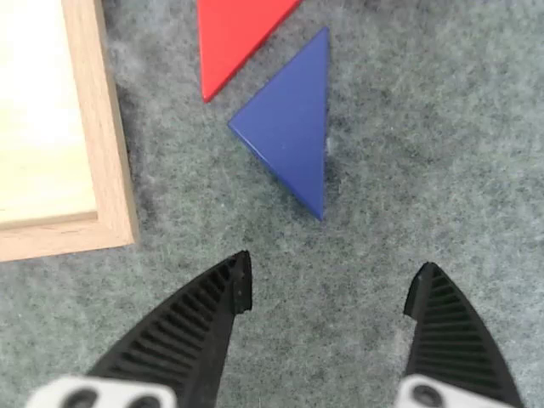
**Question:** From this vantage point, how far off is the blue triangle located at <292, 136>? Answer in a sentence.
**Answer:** From where the picture was taken, the blue triangle located at <292, 136> is about 134 millimetres away.

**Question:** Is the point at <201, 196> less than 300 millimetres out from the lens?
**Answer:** yes

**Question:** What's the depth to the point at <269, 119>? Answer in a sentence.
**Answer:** The camera sees the point at <269, 119> at a depth of 133 millimetres.

